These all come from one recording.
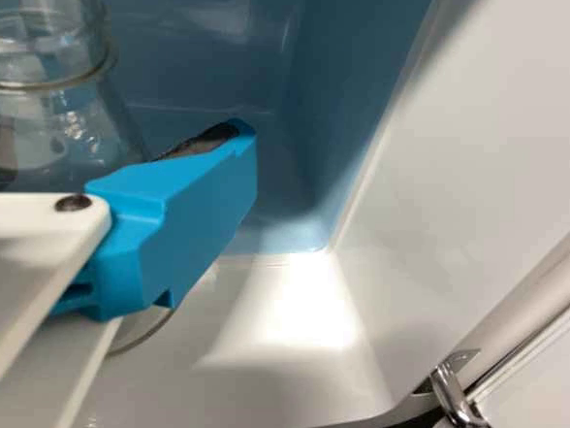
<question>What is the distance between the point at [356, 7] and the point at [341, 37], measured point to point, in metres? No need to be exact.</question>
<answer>0.02 m.</answer>
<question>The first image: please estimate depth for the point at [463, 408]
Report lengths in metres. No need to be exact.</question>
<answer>0.15 m.</answer>
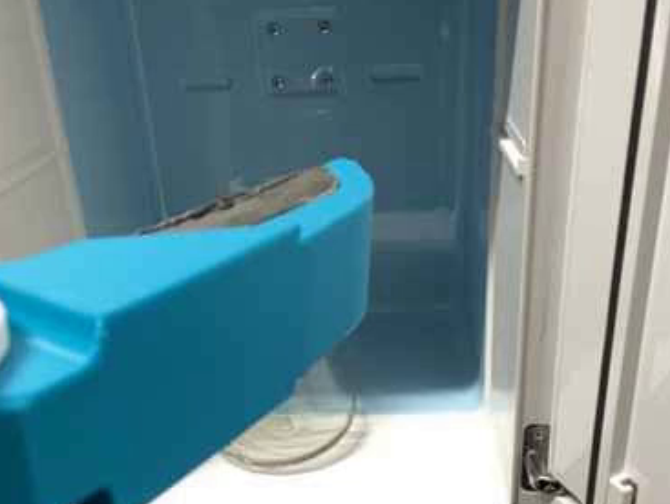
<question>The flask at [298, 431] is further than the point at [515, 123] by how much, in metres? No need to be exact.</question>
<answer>0.11 m.</answer>
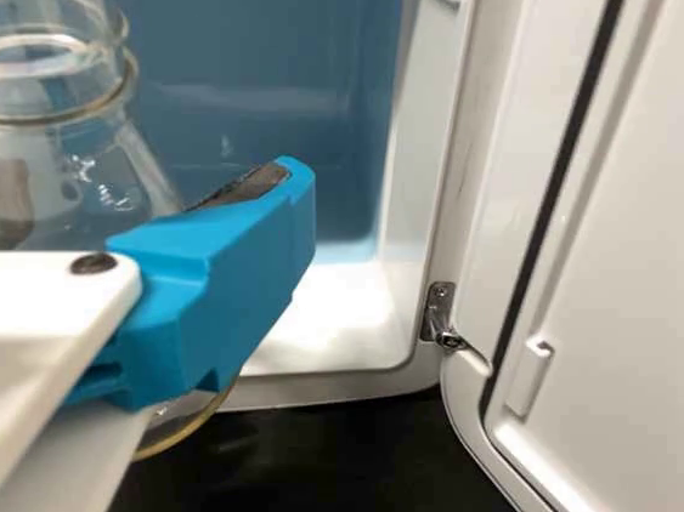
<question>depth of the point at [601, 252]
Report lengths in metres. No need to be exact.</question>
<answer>0.16 m.</answer>
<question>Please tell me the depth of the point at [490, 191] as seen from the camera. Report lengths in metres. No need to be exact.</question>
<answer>0.19 m.</answer>
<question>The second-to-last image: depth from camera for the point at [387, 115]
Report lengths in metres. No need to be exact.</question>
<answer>0.49 m.</answer>
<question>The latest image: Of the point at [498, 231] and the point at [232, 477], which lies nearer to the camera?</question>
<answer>The point at [498, 231].</answer>
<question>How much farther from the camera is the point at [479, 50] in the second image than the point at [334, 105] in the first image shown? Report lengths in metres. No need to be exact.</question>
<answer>0.24 m.</answer>
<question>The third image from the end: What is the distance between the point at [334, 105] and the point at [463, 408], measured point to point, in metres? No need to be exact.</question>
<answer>0.15 m.</answer>
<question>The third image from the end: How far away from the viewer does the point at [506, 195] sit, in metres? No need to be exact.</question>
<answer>0.11 m.</answer>
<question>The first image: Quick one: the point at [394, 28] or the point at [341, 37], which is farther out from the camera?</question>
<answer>The point at [341, 37].</answer>
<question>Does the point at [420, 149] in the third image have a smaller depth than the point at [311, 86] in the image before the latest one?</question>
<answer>Yep.</answer>
